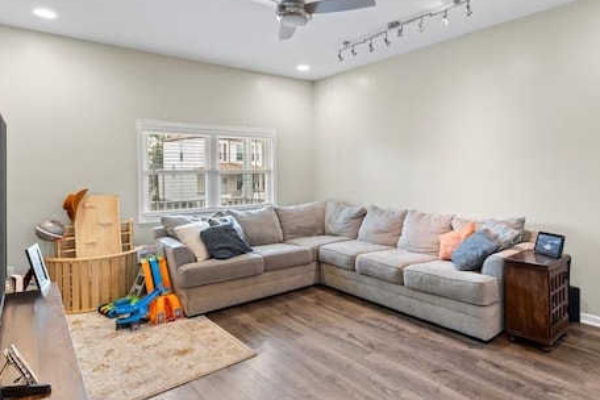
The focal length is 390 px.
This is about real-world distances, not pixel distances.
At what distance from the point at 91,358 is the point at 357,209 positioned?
3242 millimetres

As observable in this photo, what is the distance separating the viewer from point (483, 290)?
9.85ft

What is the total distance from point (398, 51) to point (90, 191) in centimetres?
392

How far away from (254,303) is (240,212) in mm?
1264

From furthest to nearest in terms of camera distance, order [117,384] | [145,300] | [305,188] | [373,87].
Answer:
[305,188], [373,87], [145,300], [117,384]

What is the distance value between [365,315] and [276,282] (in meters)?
1.10

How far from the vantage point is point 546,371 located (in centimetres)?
258

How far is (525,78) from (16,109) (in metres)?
5.03

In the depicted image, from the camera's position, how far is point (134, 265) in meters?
4.56

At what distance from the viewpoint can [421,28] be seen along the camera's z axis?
12.4 feet

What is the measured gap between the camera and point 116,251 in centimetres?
449

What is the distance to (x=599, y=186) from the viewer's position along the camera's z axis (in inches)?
122

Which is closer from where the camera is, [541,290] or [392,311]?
[541,290]

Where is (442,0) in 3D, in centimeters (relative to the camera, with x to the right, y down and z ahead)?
(126, -175, 323)

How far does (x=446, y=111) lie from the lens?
431 centimetres

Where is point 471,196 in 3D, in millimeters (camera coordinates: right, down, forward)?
(1887, -37, 4104)

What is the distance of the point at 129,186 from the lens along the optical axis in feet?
15.9

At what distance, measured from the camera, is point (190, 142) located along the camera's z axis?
5310mm

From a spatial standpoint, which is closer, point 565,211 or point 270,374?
point 270,374

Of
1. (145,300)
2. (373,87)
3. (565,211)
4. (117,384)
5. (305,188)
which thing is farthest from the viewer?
(305,188)

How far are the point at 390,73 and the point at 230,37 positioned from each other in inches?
81.0

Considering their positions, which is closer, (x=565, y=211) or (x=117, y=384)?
(x=117, y=384)

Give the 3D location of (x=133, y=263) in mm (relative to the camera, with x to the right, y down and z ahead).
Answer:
(-1768, 676, 4542)
